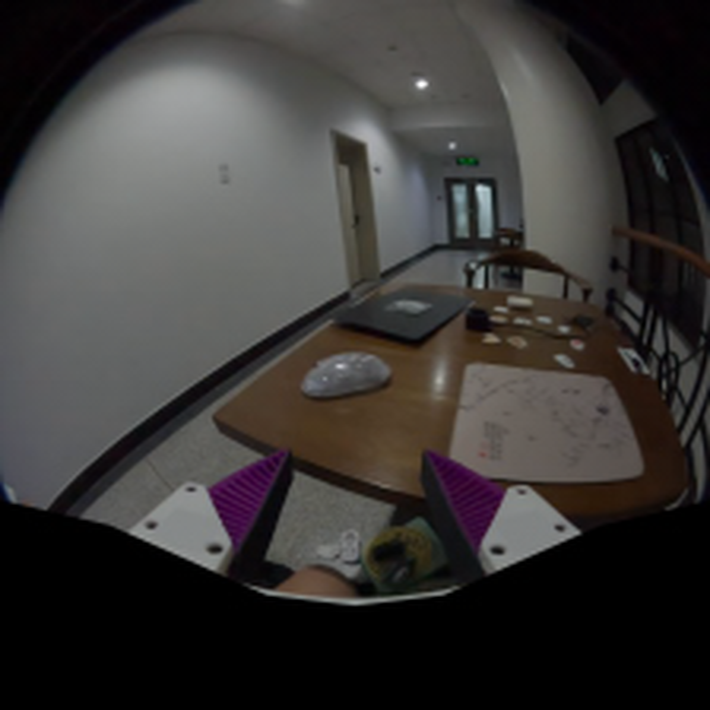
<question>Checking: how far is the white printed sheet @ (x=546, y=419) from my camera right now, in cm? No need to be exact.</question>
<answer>25</answer>
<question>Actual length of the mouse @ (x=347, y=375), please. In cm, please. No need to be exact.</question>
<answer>12</answer>
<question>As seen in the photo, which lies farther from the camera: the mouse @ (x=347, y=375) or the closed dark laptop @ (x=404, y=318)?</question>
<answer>closed dark laptop</answer>
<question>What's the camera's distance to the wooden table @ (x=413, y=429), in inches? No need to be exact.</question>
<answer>11</answer>
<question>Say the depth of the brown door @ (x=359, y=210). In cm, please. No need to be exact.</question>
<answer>353</answer>
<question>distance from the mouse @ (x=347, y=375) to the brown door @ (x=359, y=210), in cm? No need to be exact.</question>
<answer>377</answer>
